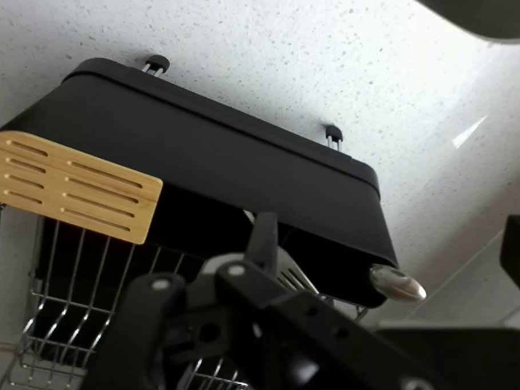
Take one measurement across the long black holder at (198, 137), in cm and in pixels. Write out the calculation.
True size ≈ 27.9 cm
Edges: (37, 101), (392, 245)
Size in the image = √((392 - 37)² + (245 - 101)²) = 383 px
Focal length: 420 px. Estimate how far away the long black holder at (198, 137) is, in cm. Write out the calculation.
Distance from the camera = focal length × true size / size in the image = 420 × 27.9 / 383 = 30.6 cm
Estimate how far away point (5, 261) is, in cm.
57.9
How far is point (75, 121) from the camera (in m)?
0.282
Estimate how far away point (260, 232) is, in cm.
13.8
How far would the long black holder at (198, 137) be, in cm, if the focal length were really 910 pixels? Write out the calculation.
Distance from the camera = focal length × true size / size in the image = 910 × 27.9 / 383 = 66.3 cm
